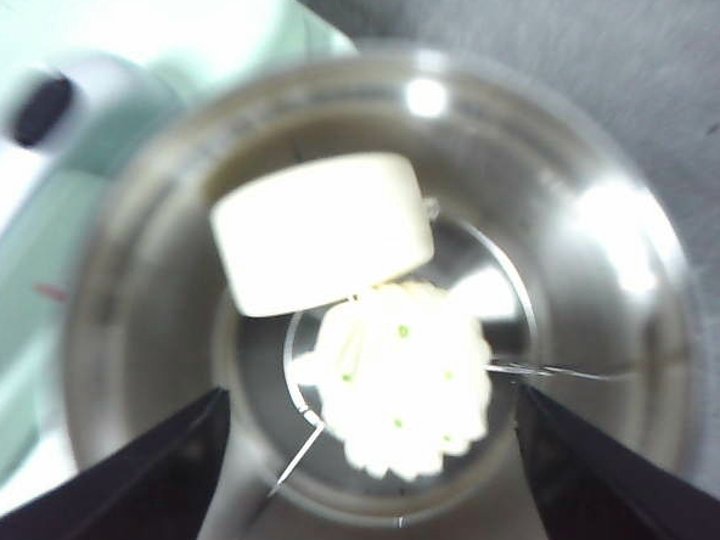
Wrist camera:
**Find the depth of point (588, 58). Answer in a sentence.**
Seen from the camera, point (588, 58) lies at a depth of 27.3 centimeters.

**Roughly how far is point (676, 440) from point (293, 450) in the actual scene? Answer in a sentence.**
Point (676, 440) and point (293, 450) are 12.6 centimeters apart.

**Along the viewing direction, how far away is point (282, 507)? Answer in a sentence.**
Point (282, 507) sits 19.5 centimeters from the camera.

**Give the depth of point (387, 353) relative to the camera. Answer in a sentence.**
The z-distance from the camera to point (387, 353) is 14.4 centimeters.

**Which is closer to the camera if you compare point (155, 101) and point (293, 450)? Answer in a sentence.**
In this photo, of point (155, 101) and point (293, 450), the one closer to the camera is point (155, 101).

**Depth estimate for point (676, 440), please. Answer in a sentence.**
By my estimate, point (676, 440) is 12.7 centimeters from the camera.

